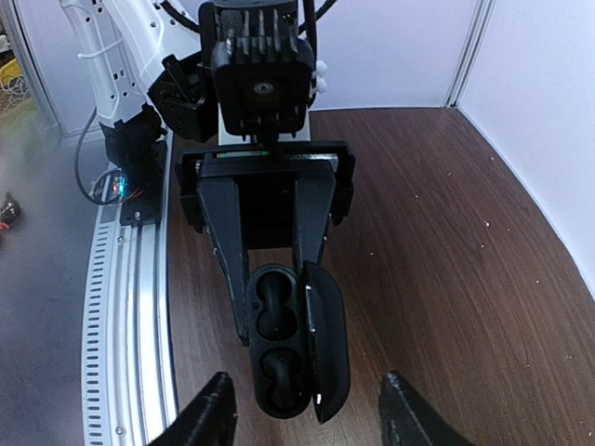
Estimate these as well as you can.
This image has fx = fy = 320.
The depth at point <122, 127> is 36.9 cm.
Of point <512, 64> and point <490, 351>, the more distant from the viewpoint is point <512, 64>.
The actual distance between point <512, 64> and point <191, 351> is close to 83.5 cm.
Point <184, 365> has a depth from the camera of 33.2 cm.
The distance from the camera to point <429, 185> is 54.3 cm.
